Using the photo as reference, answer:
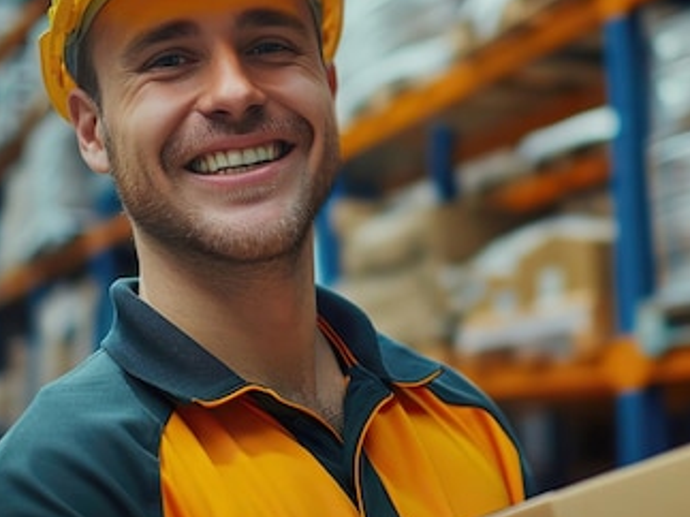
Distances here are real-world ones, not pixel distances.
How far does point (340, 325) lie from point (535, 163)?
3.23m

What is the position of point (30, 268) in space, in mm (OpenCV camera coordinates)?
(-2031, 60, 8377)

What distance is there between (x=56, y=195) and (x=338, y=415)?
581cm

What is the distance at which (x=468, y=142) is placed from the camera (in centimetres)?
572

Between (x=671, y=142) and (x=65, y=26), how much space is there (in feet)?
6.01

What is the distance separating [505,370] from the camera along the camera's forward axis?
3975 millimetres

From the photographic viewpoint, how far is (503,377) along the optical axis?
13.0 feet

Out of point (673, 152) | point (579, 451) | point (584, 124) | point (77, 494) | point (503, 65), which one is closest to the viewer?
point (77, 494)

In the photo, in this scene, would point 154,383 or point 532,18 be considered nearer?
point 154,383

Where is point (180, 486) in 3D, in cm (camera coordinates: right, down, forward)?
(-19, 26, 147)

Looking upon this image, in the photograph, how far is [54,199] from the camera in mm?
7370

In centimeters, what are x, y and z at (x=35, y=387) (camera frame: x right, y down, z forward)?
(-204, 85, 854)

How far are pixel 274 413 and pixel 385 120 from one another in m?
3.12

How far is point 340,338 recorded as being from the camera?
1.93 metres

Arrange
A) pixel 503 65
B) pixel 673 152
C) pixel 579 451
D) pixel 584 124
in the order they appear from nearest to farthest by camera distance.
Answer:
pixel 673 152
pixel 503 65
pixel 584 124
pixel 579 451

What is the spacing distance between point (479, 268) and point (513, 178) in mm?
1141

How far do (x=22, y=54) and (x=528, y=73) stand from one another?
16.9 feet

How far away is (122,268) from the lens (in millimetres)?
7429

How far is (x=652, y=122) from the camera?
3361 mm

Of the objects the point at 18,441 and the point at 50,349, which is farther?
the point at 50,349

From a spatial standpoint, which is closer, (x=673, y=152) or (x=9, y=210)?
(x=673, y=152)

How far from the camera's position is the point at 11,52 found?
30.1ft

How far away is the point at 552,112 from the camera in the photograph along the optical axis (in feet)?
17.3
